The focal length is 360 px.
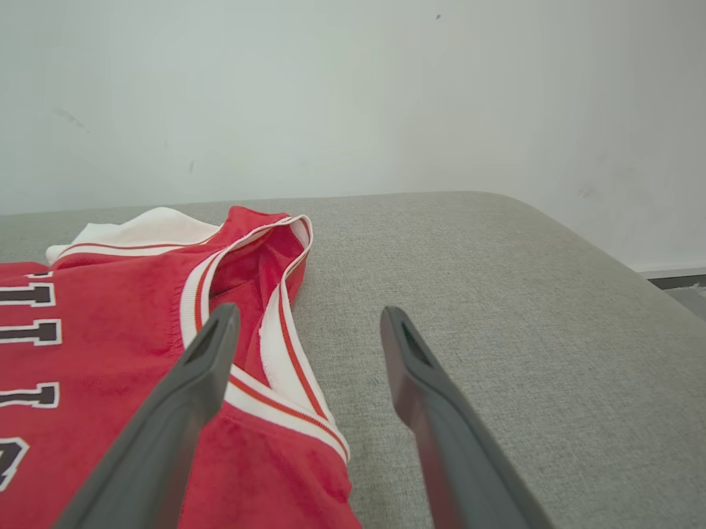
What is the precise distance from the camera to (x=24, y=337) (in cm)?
15.2

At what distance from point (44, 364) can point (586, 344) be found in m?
0.305

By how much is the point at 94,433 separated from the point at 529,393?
0.709 ft

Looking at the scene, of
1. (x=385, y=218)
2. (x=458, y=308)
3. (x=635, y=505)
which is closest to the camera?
(x=635, y=505)

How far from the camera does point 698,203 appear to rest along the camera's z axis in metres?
0.776

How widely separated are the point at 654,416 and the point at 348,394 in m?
0.162

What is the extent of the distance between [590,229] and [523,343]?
65.4 cm

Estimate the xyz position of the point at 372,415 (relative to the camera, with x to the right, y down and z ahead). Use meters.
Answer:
(0.010, 0.076, 0.176)

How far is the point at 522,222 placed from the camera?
40.1 centimetres

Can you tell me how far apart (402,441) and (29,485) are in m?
0.159

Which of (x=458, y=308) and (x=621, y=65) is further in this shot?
(x=621, y=65)

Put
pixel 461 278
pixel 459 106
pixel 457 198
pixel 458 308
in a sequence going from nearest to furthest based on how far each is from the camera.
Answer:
pixel 458 308 → pixel 461 278 → pixel 457 198 → pixel 459 106

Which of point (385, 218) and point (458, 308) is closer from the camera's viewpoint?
point (458, 308)

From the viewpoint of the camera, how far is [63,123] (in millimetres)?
502

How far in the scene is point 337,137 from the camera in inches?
23.17

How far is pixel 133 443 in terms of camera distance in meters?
0.056

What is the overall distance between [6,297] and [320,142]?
1.624 ft

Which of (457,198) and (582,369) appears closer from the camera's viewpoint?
(582,369)

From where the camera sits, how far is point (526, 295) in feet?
0.898

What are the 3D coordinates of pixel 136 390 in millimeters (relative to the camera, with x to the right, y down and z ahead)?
(-103, 60, 158)

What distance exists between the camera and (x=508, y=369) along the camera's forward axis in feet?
0.687

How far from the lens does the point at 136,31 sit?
1.552ft

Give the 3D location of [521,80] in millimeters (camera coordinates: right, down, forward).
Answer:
(257, -283, 600)
